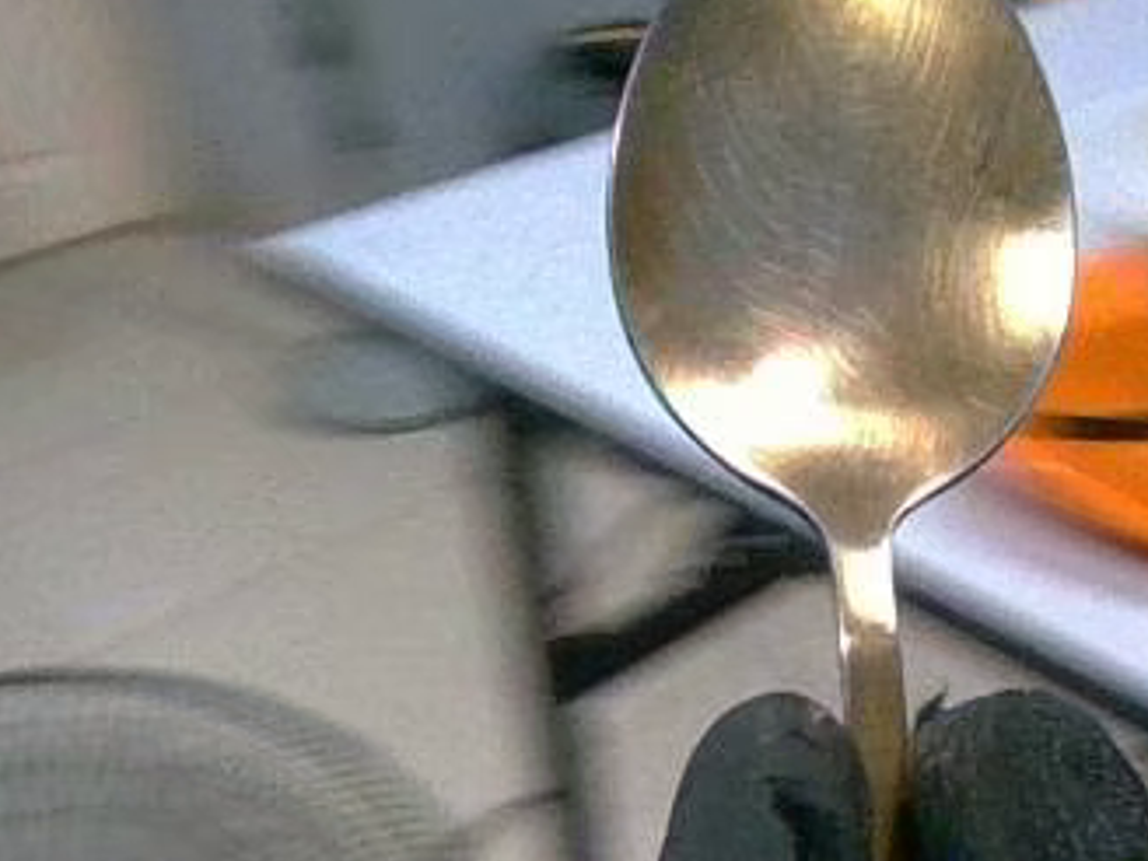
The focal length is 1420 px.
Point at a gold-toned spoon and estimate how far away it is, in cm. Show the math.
Position in the image: (841, 187)
Edge pixels: (693, 437), (1077, 267)
Apparent size = sqrt((1077 - 693)**2 + (437 - 267)**2) = 420 px
Actual size ~ 3.7 cm
Depth = focal length * actual size / apparent size = 1420 * 3.7 / 420 = 12.5 cm
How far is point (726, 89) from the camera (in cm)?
12.2
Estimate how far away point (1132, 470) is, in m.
0.340
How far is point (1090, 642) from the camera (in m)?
0.308
